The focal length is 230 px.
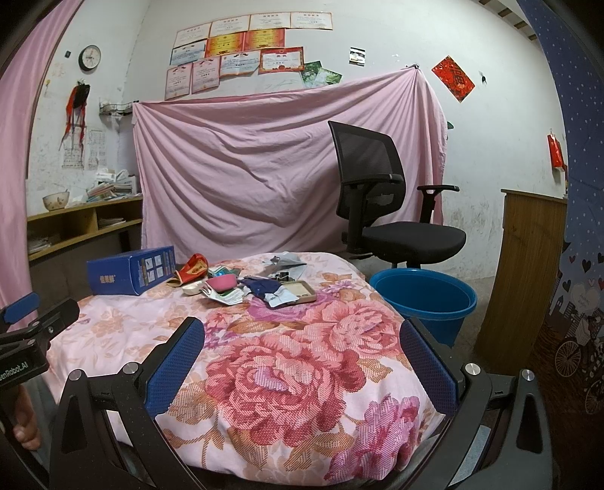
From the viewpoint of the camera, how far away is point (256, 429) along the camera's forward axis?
0.444 ft

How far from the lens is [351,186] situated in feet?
2.583

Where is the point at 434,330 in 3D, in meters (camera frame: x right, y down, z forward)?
(0.253, 0.148, 0.364)

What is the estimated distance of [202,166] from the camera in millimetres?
1188

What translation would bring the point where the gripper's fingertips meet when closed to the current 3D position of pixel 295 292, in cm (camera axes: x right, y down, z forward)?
(-0.8, 3.0, 24.6)

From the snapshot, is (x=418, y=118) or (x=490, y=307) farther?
(x=418, y=118)

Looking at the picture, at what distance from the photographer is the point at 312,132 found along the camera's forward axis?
3.905 feet

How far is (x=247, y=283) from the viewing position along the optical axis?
15.27 inches

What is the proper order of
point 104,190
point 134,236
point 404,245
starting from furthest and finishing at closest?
point 134,236 > point 104,190 > point 404,245

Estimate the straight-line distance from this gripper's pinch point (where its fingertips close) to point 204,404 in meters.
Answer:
0.121

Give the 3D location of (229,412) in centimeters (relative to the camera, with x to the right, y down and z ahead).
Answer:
(-5.6, 12.7, 14.5)

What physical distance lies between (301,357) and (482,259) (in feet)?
6.332

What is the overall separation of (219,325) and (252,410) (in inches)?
5.72

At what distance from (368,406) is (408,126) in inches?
59.42

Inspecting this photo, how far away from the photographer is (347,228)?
4.316 feet

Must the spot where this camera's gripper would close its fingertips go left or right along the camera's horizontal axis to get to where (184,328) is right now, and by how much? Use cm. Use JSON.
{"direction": "left", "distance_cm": 5.3}

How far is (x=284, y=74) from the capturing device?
3.679 feet

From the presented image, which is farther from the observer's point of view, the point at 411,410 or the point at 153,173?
the point at 153,173

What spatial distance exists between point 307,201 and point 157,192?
2.983ft

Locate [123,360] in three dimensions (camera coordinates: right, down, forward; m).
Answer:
(-0.197, 0.122, 0.182)

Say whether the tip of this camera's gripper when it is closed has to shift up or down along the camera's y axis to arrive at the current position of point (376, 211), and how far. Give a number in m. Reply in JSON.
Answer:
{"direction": "up", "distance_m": 0.241}

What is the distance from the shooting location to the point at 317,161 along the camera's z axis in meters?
1.232

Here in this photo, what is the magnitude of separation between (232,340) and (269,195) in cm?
109.0

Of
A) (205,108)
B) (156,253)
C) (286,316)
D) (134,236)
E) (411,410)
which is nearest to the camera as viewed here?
(411,410)

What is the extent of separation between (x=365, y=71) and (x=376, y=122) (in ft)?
1.277

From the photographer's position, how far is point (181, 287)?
40.0cm

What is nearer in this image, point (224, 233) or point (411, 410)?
point (411, 410)
